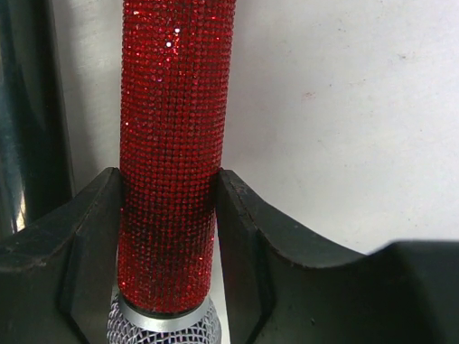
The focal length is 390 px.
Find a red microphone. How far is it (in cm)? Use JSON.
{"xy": [179, 46], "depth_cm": 11.7}
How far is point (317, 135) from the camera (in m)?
0.181
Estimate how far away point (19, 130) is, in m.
0.135
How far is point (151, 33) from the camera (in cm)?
11.7
